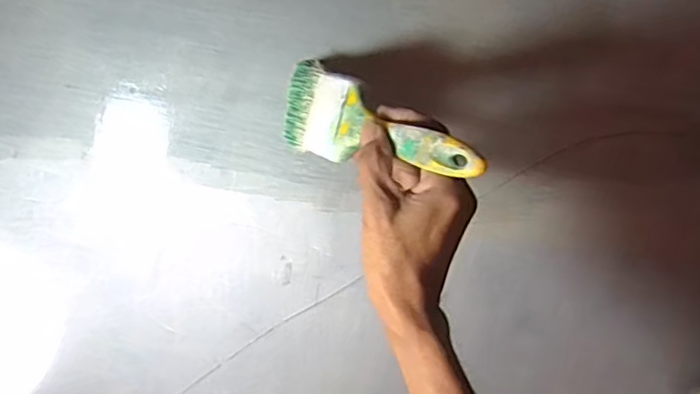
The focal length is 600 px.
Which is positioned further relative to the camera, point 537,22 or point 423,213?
point 537,22

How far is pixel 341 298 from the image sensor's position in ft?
1.822

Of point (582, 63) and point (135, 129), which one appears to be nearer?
point (135, 129)

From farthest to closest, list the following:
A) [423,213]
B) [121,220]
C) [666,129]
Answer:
[666,129], [121,220], [423,213]

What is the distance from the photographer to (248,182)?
0.508m

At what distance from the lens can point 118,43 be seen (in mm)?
461

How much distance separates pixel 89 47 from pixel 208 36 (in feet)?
0.298

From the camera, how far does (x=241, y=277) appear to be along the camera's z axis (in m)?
0.533

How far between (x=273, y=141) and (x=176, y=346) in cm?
20.6

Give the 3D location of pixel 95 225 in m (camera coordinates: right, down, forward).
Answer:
(-0.215, 0.024, 0.505)

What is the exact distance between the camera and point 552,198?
56.8 centimetres

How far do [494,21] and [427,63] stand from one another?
0.068 meters

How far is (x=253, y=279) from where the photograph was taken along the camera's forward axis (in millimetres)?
535

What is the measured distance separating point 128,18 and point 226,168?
0.459ft

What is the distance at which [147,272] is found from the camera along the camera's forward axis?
0.521 metres

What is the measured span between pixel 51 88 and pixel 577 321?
0.538 meters

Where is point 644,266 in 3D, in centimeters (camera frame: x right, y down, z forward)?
(31.3, 7.4, 64.6)

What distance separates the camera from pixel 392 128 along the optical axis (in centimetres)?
39.9

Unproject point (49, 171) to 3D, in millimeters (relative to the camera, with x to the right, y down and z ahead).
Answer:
(-242, -21, 479)

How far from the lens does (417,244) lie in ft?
1.222

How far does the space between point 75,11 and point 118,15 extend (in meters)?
0.031

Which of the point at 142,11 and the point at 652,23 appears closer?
the point at 142,11

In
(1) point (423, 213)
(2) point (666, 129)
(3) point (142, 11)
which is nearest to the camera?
(1) point (423, 213)
